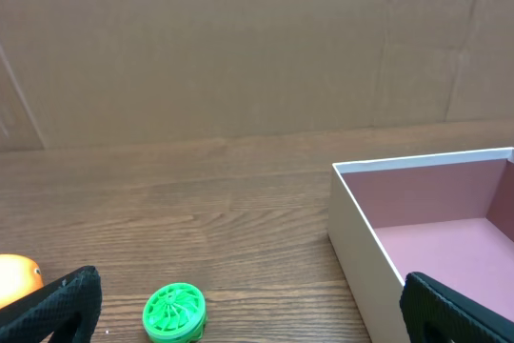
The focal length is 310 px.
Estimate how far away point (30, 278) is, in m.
0.28
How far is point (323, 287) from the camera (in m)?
0.29
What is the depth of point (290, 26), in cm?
50.8
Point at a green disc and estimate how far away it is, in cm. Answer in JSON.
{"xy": [174, 308], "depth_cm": 25.1}
